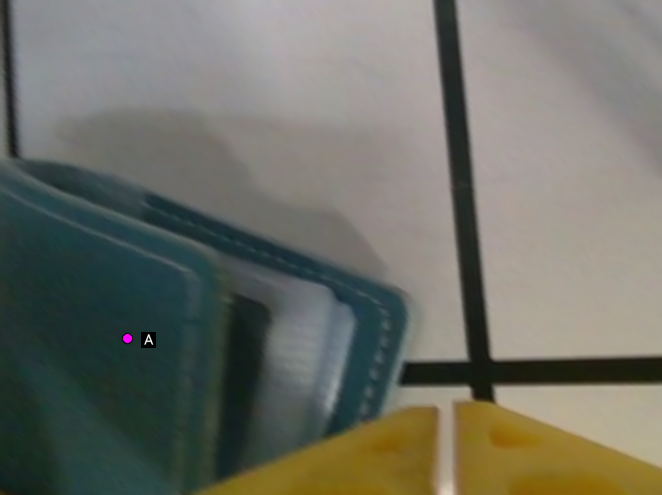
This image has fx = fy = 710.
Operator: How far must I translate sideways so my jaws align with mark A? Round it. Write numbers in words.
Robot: Left by five centimetres
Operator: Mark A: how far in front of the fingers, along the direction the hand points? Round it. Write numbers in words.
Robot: Two centimetres
